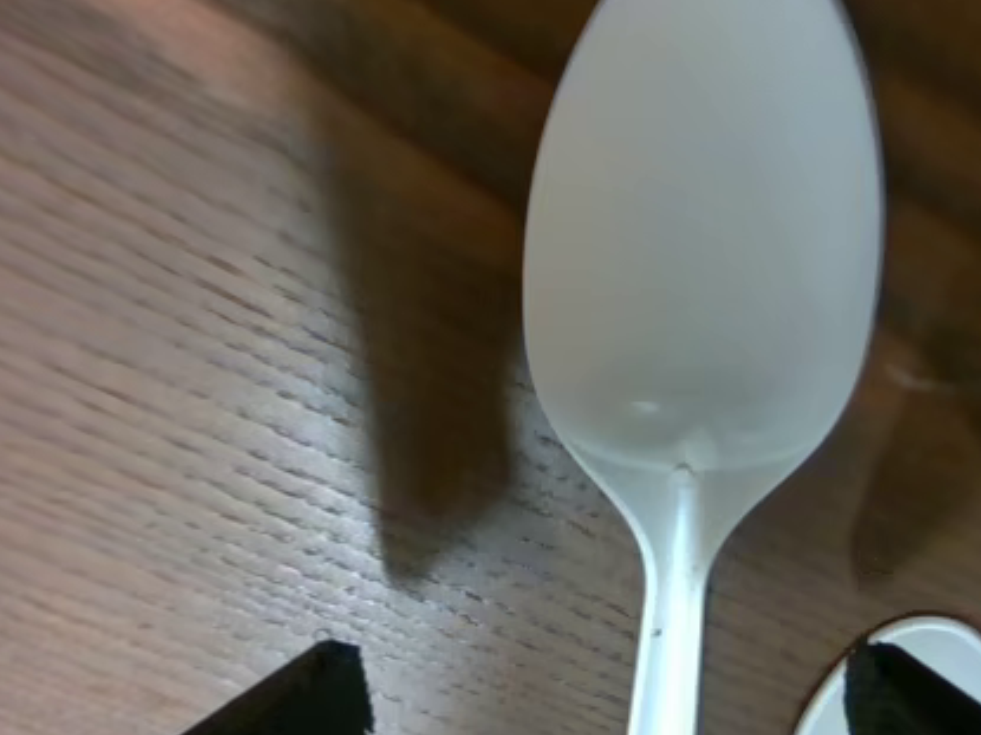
- What lateral and vertical jog brings the TCP onto the line toward the white spoon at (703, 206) (m)? Number only. Count left and up as positive.
= [-0.012, 0.056]
- What's the approach-axis offset to the white spoon from the fingertips (m)? Number only.
= 0.013
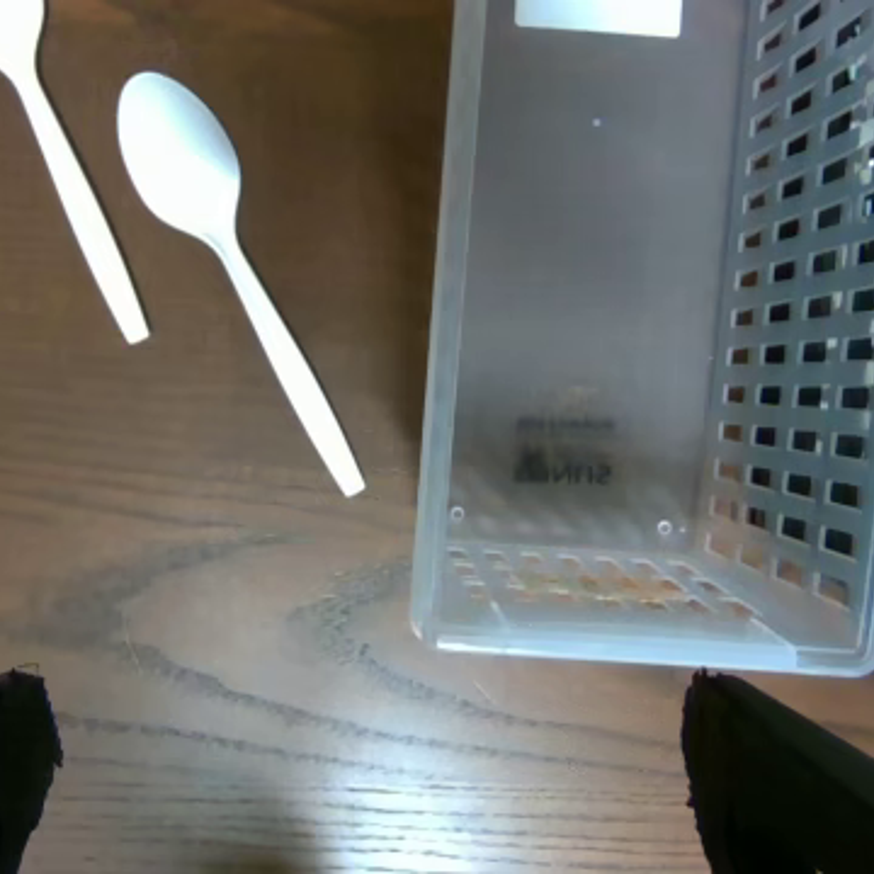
- What lateral and vertical jog brings the TCP onto the line toward the white spoon at (178, 156) (m)? Number only. Use signs: + is left and up.
= [0.065, 0.039]
- What's the approach-axis offset to the white spoon at (178, 156) from the fingertips (m)? Number only.
= 0.225
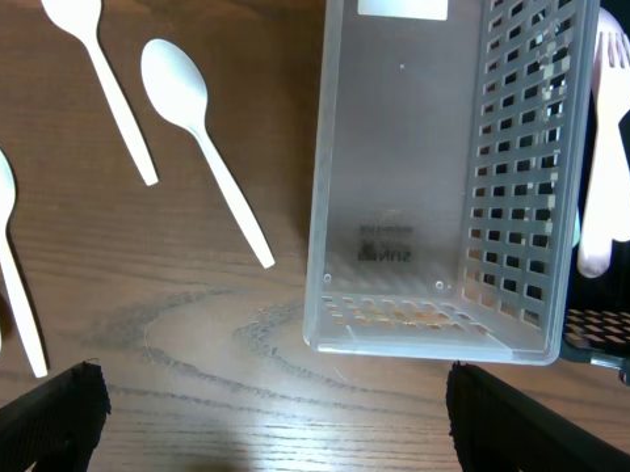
- What lateral and vertical jog brings the TCP onto the line toward the white spoon at (173, 84) (m)? Number only. Positive means left and up.
= [0.065, 0.039]
- What's the approach-axis offset to the white spoon at (173, 84) from the fingertips (m)? Number only.
= 0.225
